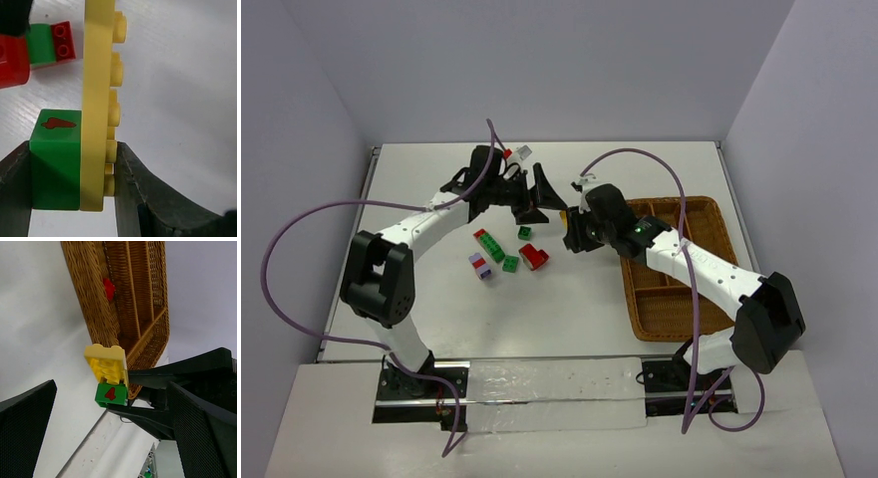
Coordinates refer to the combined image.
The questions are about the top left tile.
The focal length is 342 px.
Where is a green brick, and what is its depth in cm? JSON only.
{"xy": [55, 160], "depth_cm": 12.9}
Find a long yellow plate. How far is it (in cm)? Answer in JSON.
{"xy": [102, 56], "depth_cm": 11.4}
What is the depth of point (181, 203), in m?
0.081
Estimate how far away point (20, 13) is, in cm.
7.1
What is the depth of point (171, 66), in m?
0.275
